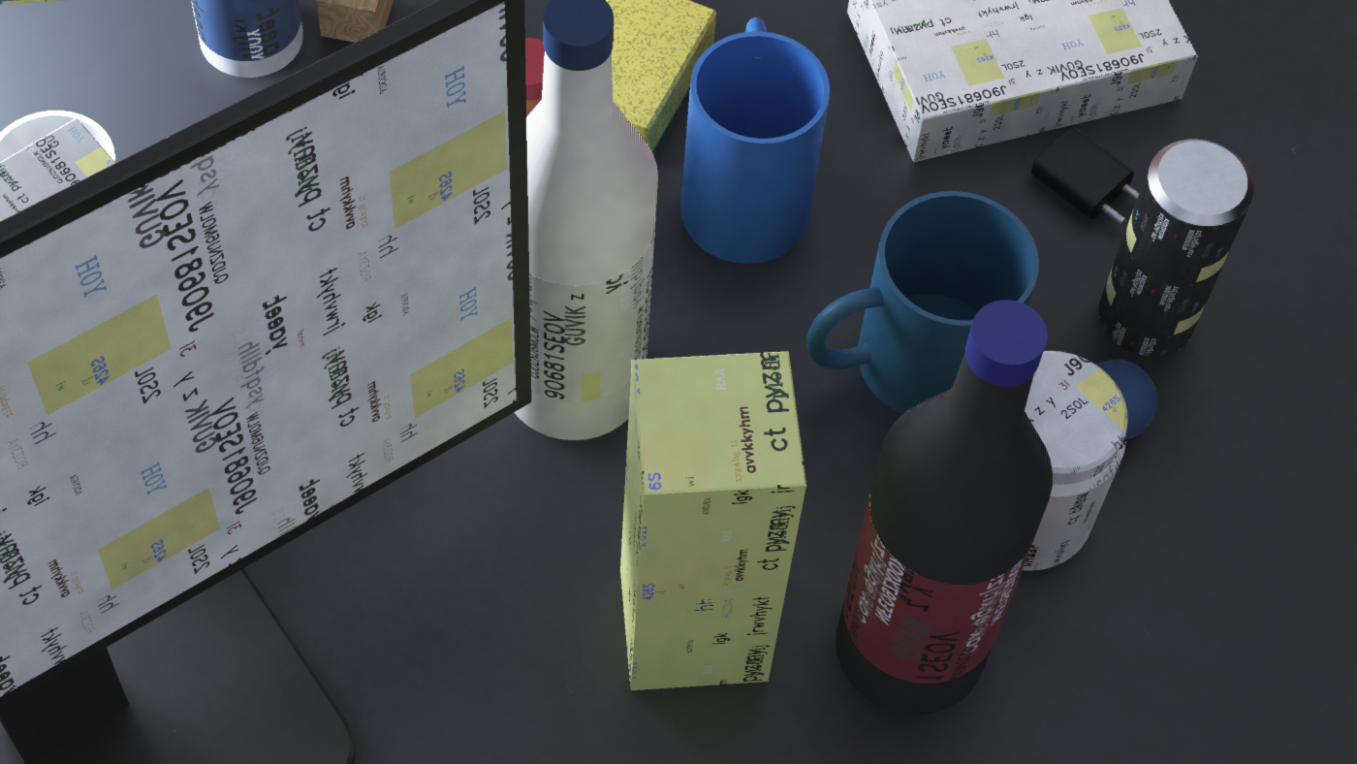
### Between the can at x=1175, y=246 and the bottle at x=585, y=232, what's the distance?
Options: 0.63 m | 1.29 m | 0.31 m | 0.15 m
0.31 m

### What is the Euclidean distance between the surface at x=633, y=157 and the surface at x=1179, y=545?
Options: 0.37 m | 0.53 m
0.37 m

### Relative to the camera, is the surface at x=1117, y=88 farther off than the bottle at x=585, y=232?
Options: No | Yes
Yes

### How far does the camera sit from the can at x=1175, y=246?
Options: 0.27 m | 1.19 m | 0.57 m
1.19 m

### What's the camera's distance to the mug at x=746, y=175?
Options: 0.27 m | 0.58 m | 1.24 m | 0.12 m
1.24 m

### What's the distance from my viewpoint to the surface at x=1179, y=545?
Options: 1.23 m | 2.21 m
1.23 m

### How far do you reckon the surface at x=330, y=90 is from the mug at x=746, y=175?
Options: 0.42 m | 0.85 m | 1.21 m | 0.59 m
0.42 m

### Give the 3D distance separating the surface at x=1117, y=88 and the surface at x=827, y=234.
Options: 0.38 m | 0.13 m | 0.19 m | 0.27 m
0.19 m

